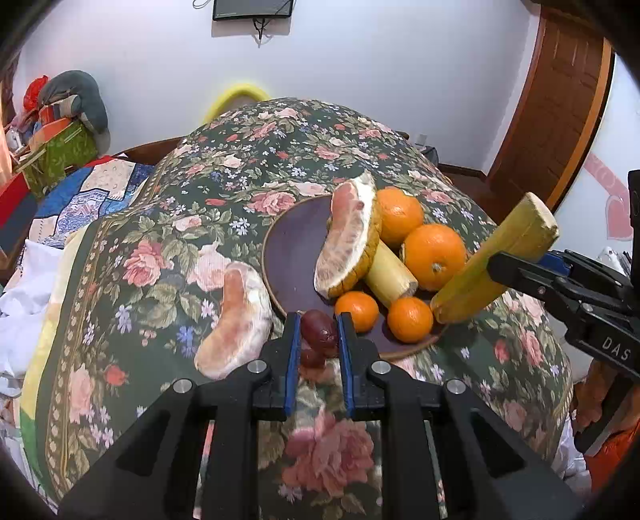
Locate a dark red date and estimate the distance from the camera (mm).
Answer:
(317,328), 124 mm

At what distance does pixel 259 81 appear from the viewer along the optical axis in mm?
1072

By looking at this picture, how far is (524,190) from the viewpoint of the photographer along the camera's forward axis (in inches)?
56.50

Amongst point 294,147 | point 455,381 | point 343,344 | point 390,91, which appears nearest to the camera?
point 455,381

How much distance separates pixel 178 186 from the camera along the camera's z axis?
364mm

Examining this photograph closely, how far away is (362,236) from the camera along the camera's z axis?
0.617 ft

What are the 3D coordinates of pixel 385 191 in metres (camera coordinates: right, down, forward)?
(0.066, -0.069, 0.242)

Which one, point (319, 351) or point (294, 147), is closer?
point (319, 351)

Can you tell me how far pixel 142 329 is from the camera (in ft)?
0.497

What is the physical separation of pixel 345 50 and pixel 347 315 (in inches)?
59.05

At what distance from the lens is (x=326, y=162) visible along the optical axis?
422 millimetres

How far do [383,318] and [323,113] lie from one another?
1.760 feet

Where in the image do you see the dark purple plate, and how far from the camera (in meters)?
(291, 244), 0.239 meters

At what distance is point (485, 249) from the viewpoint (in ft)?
0.419

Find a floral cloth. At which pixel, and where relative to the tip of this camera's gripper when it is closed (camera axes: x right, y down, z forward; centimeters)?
(199, 223), offset (-12.6, -7.0, 10.4)

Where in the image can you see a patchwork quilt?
(80,199)

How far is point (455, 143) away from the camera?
5.440 feet

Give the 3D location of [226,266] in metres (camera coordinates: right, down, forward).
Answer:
(-0.082, 0.008, 0.203)

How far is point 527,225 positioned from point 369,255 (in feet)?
0.387

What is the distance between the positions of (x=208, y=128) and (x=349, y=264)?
1.872 feet

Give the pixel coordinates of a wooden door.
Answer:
(560, 100)

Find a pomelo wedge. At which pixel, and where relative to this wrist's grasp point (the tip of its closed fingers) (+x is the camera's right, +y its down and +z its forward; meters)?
(348,239), offset (0.022, -0.049, 0.066)

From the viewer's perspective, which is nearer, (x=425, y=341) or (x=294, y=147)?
(x=425, y=341)
